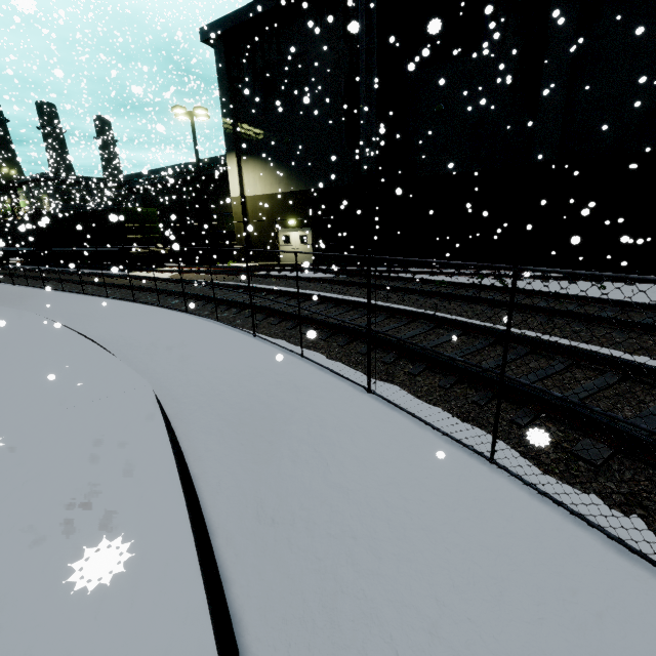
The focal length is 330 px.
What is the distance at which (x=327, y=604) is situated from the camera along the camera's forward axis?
2398mm

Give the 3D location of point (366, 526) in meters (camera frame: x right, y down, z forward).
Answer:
(0.33, 1.71, 2.83)

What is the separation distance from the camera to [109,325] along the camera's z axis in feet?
32.0

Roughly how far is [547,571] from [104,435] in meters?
4.65

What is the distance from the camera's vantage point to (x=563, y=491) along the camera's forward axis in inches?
123

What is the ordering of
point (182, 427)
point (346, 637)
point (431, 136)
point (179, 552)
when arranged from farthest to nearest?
1. point (431, 136)
2. point (182, 427)
3. point (179, 552)
4. point (346, 637)

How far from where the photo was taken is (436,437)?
399 cm

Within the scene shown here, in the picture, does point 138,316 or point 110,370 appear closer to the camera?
point 110,370

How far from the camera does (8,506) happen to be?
297cm

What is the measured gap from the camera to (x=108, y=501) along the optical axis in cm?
298

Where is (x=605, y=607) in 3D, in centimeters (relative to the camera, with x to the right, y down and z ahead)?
(184, 186, 218)

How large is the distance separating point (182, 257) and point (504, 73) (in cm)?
2523

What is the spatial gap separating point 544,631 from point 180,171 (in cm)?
4939

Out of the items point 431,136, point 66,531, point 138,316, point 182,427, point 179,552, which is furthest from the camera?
point 431,136

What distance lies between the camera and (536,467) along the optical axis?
11.3ft

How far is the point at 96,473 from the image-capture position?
3.37 m

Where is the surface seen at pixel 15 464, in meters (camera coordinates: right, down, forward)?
(-3.37, 1.48, 3.54)

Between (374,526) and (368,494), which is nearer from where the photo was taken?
(374,526)

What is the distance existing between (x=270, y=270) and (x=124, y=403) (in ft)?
46.9

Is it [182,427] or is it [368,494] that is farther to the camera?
[182,427]

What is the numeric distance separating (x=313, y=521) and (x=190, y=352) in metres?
5.22

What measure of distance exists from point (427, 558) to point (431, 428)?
5.79 ft

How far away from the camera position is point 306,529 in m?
3.01
